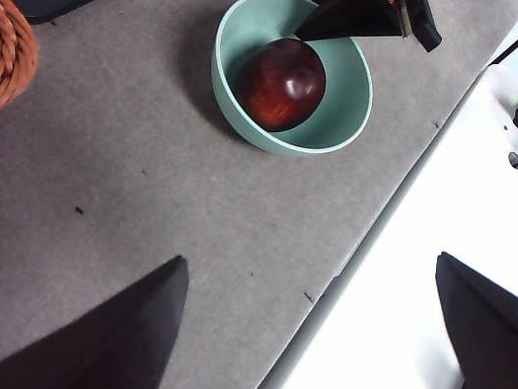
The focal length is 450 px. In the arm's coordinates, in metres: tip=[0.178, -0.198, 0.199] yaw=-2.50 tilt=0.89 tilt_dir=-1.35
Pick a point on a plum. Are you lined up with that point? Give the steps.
Plum: at (281, 84)
Spot straight below the gripper: (181, 320)
Gap right in the picture ≈ 0.036 m
Gap up in the picture ≈ 0.143 m
Picture right, in the arm's axes = (cos(yaw), sin(yaw)) = (cos(-2.50), sin(-2.50)) = (-0.801, -0.598)
Picture up, in the arm's axes = (-sin(yaw), cos(yaw)) = (0.598, -0.801)
Move = gap right · picture right + gap up · picture up = 0.036 · (-0.801, -0.598) + 0.143 · (0.598, -0.801) = (0.057, -0.136) m
Target = tip + move = (0.178, -0.198) + (0.057, -0.136) = (0.235, -0.334) m
Length of the move = √(0.057² + (-0.136)²) = 0.147 m
Lined up (within 0.02 m)? 0.147 ≥ 0.02, so no
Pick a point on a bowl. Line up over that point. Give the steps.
Bowl: at (339, 115)
Spot straight below the gripper: (181, 320)
Gap right in the picture ≈ 0.094 m
Gap up in the picture ≈ 0.147 m
Picture right, in the arm's axes = (cos(yaw), sin(yaw)) = (cos(-2.50), sin(-2.50)) = (-0.801, -0.598)
Picture up, in the arm's axes = (-sin(yaw), cos(yaw)) = (0.598, -0.801)
Move = gap right · picture right + gap up · picture up = 0.094 · (-0.801, -0.598) + 0.147 · (0.598, -0.801) = (0.013, -0.174) m
Target = tip + move = (0.178, -0.198) + (0.013, -0.174) = (0.191, -0.372) m
Length of the move = √(0.013² + (-0.174)²) = 0.174 m
Lined up already (within 0.02 m)? 0.174 ≥ 0.02, so no
